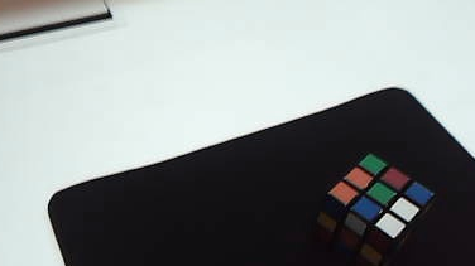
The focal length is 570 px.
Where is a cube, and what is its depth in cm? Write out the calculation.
Location: (370, 212)
Opposite edges: (340, 253), (400, 169)
Span in pixels = sqrt((400 - 340)**2 + (253 - 169)**2) = 103 px
Physical span ~ 7.7 cm
Depth = focal length * physical span / span in pixels = 570 * 7.7 / 103 = 42.6 cm
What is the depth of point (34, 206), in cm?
46.2
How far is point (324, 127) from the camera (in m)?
0.530
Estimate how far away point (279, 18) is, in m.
0.639
